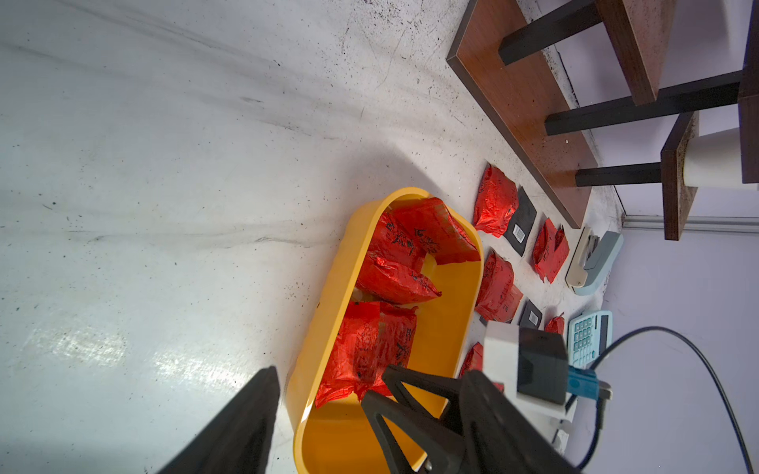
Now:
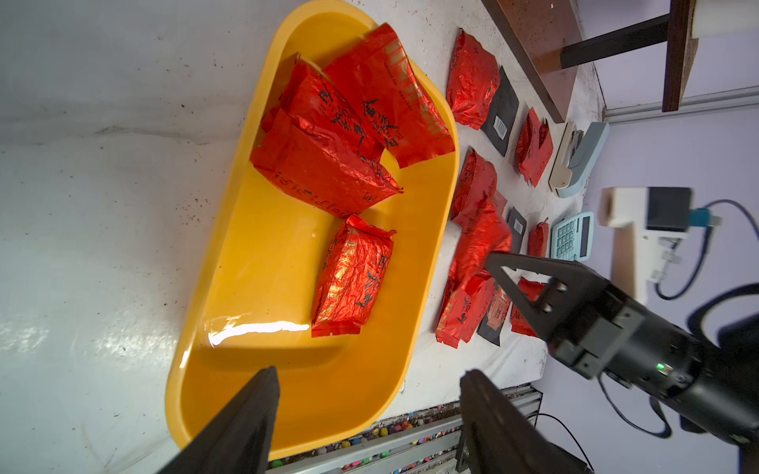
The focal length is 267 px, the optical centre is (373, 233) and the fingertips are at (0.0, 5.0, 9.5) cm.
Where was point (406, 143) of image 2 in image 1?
[443, 251]
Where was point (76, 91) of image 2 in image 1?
[251, 217]
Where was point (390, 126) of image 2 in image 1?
[433, 242]
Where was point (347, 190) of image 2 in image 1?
[401, 296]
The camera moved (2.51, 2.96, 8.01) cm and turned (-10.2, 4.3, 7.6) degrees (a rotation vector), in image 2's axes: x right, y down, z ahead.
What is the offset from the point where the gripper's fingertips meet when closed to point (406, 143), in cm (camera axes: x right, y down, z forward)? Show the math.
Match in image 1: (443, 251)
Lens distortion: small, but non-square pixels can throw off triangulation
Depth by eye ≈ 22.6 cm
Right of the camera ≈ 2.8 cm
Down from the camera ≈ -7.2 cm
Offset = (right, down, depth) - fingertips = (2.8, -7.2, 22.6) - (0.0, 5.0, 9.5) = (2.8, -12.2, 13.1) cm
Would closing now pinch that exact spot? no
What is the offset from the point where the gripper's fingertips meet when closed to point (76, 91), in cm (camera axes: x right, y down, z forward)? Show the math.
Match in image 1: (251, 217)
Lens distortion: small
With the camera's turn undone = (251, 217) rotated by (10.2, -4.3, -7.6) degrees = (218, 186)
Disparity in x = 218 - 76 = 142 px
Pixels from centre = 218 - 373 = -155 px
Depth = (focal length · move right - pixels from centre · move ahead) / disparity = (267 · 2.51 - (-155) · 8.01) / 142 = (670.17 - (-1241.55)) / 142 = 1911.72 / 142 = 13.5 cm
Right of the camera ≈ -15.1 cm
Down from the camera ≈ -6.8 cm
Offset = (right, down, depth) - fingertips = (-15.1, -6.8, 13.5) - (0.0, 5.0, 9.5) = (-15.1, -11.8, 4.0) cm
Would closing now pinch that exact spot? no
